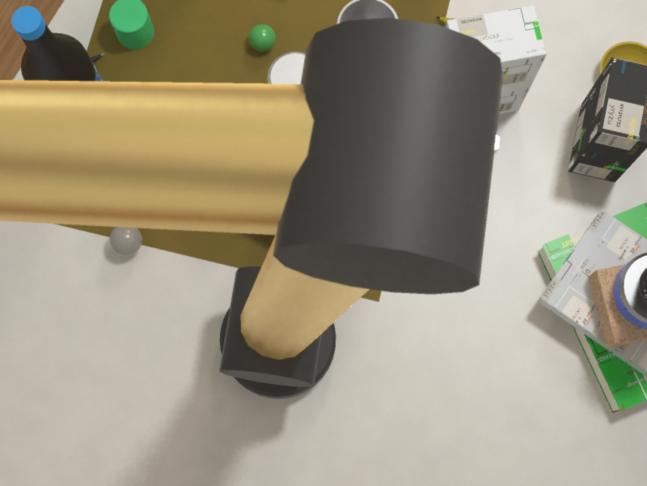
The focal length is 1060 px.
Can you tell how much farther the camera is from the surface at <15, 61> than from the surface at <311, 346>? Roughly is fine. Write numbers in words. Ninety-seven centimetres.
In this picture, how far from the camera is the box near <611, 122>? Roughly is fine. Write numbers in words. One hundred twenty centimetres.
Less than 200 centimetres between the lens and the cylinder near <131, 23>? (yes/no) Yes.
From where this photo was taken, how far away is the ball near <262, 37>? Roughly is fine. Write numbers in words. One hundred thirty-six centimetres.
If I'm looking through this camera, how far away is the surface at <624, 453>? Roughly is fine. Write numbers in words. One hundred twenty-seven centimetres.
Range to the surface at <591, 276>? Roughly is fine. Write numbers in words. One hundred twenty-five centimetres.
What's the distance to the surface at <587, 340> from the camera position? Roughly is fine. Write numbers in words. One hundred twenty-six centimetres.
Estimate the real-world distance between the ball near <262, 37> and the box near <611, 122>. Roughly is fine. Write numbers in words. Forty-five centimetres.
